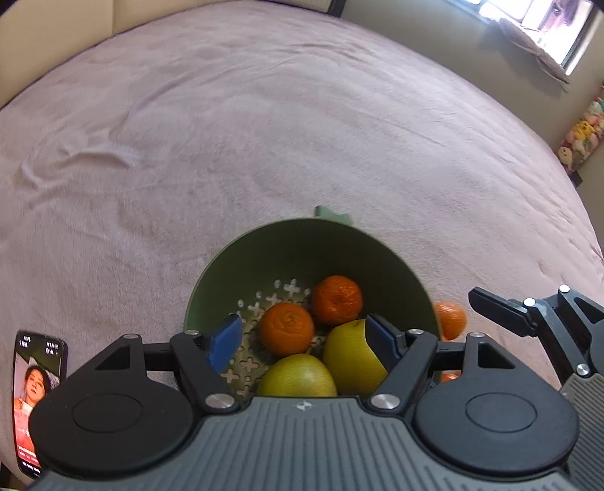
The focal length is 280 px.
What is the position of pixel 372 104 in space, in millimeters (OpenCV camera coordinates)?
(147, -319, 538)

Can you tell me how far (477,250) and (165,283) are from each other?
1.389 ft

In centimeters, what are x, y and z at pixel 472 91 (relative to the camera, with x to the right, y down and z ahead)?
(75.2, -71.4, 93.8)

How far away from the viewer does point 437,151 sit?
50.3cm

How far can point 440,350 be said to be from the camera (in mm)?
88

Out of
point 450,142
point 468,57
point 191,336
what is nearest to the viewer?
point 191,336

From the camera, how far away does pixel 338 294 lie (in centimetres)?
24.3

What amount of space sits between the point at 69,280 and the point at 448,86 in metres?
1.21

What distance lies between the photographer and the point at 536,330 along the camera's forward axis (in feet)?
0.35

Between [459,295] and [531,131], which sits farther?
[531,131]

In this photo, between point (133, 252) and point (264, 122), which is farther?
point (264, 122)

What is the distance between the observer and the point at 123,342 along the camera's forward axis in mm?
82

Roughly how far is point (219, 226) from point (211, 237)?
0.02 metres

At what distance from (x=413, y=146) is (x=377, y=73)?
35.5 centimetres

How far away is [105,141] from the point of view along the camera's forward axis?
31.2 centimetres

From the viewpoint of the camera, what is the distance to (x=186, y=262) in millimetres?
259

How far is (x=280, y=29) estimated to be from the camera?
73.3 cm

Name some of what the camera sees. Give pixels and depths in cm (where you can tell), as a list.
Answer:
- green bowl (302,245): 24.0 cm
- stray tangerine (450,319): 26.6 cm
- bed (264,132): 39.4 cm
- phone (33,377)
